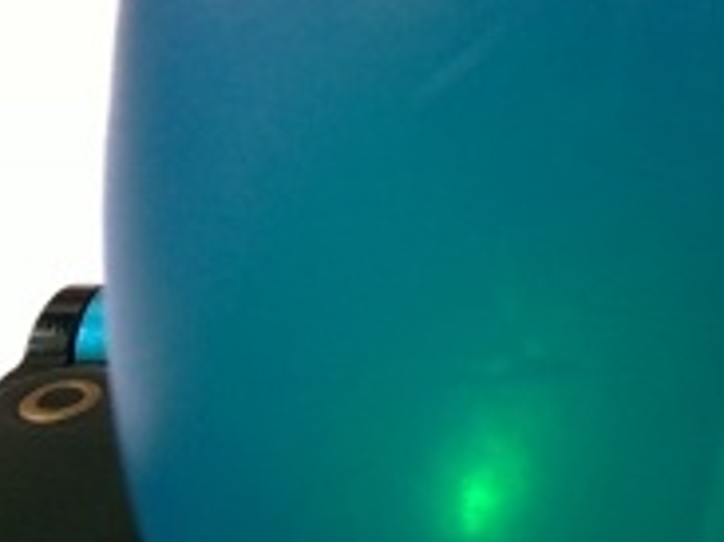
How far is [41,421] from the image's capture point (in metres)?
0.080

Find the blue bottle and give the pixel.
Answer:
(710,227)

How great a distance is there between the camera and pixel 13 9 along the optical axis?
0.250 m

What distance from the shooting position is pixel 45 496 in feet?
0.236

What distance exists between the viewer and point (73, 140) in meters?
0.228

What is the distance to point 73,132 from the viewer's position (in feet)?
0.752

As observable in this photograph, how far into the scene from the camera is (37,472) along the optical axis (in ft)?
0.244

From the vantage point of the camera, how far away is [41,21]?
0.248 m

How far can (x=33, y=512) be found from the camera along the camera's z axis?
0.070 metres

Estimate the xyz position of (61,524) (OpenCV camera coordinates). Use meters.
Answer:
(-0.022, 0.019, 0.069)
